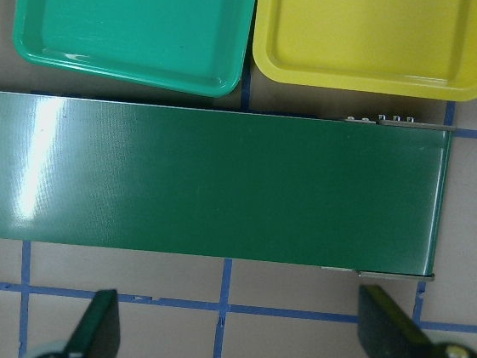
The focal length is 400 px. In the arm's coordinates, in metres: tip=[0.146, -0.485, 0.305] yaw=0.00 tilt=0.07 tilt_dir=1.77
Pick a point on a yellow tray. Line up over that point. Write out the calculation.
Yellow tray: pixel (381, 21)
Spot straight below the gripper: (222, 200)
Offset right in the image ≈ 0.182 m
Offset up in the image ≈ 0.188 m
Image right, in the arm's axes = (cos(yaw), sin(yaw)) = (cos(0.00), sin(0.00)) = (1.000, 0.000)
Image up, in the arm's axes = (-sin(yaw), cos(yaw)) = (0.000, 1.000)
Move = offset right × image right + offset up × image up = 0.182 × (1.000, 0.000) + 0.188 × (0.000, 1.000) = (0.182, 0.188) m
Goal = tip + move = (0.146, -0.485) + (0.182, 0.188) = (0.328, -0.297) m
Distance to move = √(0.182² + 0.188²) = 0.262 m
Lined up to begin with (within 0.02 m)? 0.262 ≥ 0.02, so no
